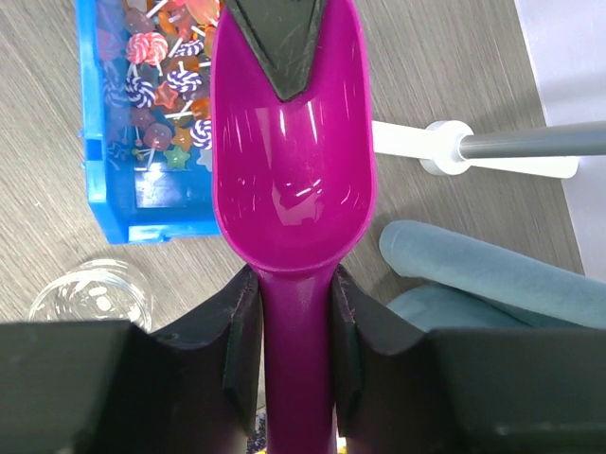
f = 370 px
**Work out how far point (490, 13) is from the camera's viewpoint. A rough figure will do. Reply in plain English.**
405 mm or so.

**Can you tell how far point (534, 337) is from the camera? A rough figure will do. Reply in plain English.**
Around 34 mm.

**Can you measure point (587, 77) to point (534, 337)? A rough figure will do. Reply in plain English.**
Around 487 mm, point to point.

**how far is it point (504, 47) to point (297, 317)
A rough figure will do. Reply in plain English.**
Estimated: 445 mm.

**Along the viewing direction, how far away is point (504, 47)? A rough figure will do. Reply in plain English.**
Looks like 418 mm.

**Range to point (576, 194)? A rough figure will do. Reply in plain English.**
470 mm, roughly.

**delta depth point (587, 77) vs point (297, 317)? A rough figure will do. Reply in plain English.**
Estimated 276 mm.

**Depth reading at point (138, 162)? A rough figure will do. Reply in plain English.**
314 mm.

